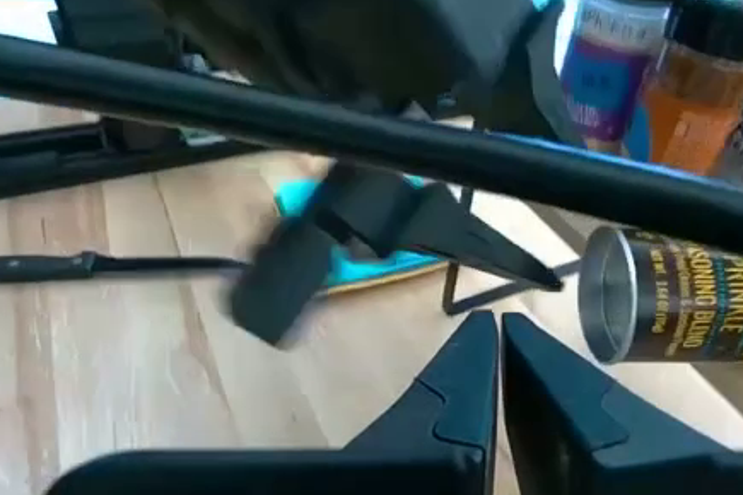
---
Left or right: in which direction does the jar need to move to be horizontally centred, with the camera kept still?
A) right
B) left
B) left
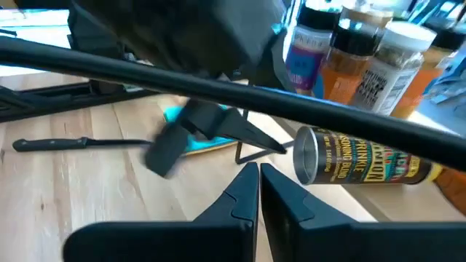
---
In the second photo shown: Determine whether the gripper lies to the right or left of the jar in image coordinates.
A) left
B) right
A) left
